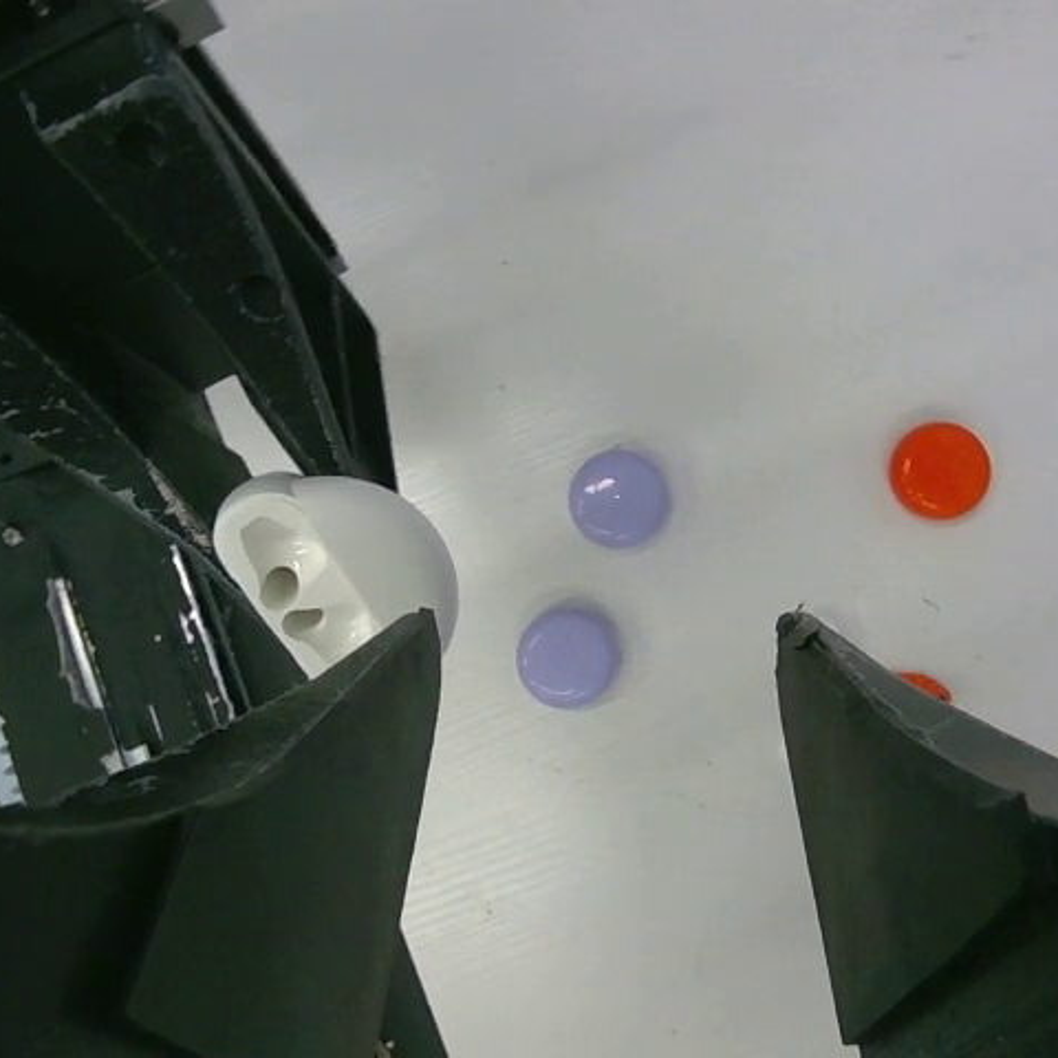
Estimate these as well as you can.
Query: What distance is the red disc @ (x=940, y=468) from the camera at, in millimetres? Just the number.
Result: 422
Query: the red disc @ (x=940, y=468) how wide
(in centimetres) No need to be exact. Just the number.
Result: 5
